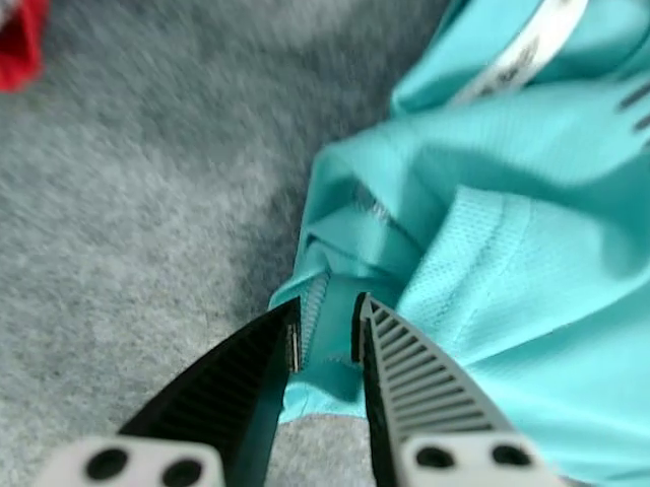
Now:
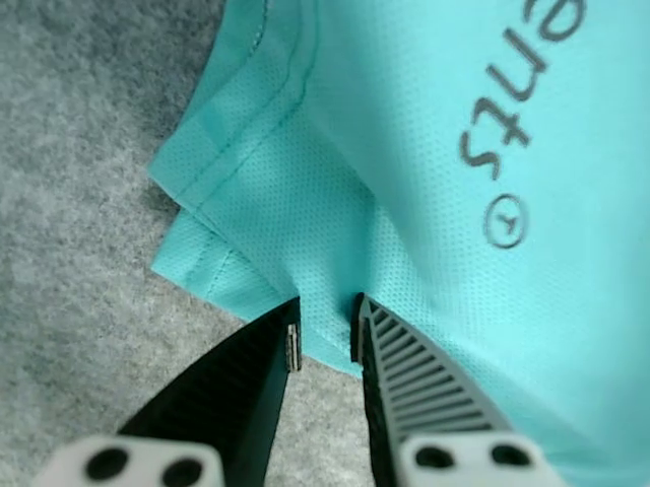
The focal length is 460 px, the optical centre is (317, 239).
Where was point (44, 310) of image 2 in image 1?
[123, 363]
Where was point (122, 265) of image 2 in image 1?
[186, 314]
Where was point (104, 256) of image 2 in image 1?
[170, 308]
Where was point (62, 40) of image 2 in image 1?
[117, 131]
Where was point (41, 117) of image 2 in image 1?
[105, 197]
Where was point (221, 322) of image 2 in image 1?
hidden
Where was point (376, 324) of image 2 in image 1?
on the gripper
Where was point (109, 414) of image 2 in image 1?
hidden
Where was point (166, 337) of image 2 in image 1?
hidden
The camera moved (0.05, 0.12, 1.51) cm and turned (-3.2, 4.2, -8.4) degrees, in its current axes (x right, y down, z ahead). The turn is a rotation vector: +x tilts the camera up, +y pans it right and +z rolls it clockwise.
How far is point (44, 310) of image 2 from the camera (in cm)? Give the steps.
In image 1: (123, 363)
Lens distortion: small
With the camera's turn undone = (123, 363) rotated by (3.2, -4.2, 8.4) degrees = (70, 307)
Shift in x = 70 - 44 = 26 px
Pixels from centre = 70 - 317 = -247 px
Depth = (focal length * move right - pixels from centre * move ahead) / shift = (460 * 0.05 - (-247) * 1.51) / 26 = (23 - (-372.97)) / 26 = 395.97 / 26 = 15.2 cm
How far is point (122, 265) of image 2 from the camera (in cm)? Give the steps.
In image 1: (186, 314)
Lens distortion: small
With the camera's turn undone = (186, 314) rotated by (3.2, -4.2, 8.4) degrees = (142, 267)
Shift in x = 142 - 122 = 20 px
Pixels from centre = 142 - 317 = -175 px
Depth = (focal length * move right - pixels from centre * move ahead) / shift = (460 * 0.05 - (-175) * 1.51) / 20 = (23 - (-264.25)) / 20 = 287.25 / 20 = 14.4 cm
